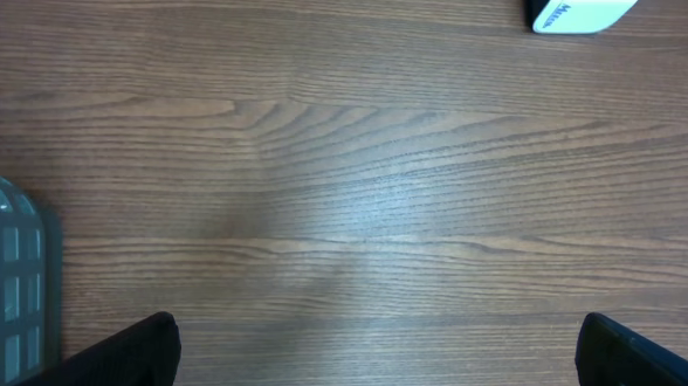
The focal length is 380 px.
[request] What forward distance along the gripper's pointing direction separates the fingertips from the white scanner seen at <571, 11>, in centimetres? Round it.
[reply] The white scanner seen at <571, 11> is 33 cm ahead.
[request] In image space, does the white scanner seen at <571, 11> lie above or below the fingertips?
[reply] The white scanner seen at <571, 11> appears above the fingertips in the picture.
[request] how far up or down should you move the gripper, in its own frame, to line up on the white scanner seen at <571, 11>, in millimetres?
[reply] The gripper's vertical error to the white scanner seen at <571, 11>, expressed in its own frame, is 76 mm up.
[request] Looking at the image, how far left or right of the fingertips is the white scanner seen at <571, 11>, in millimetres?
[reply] It comes to 188 mm right.
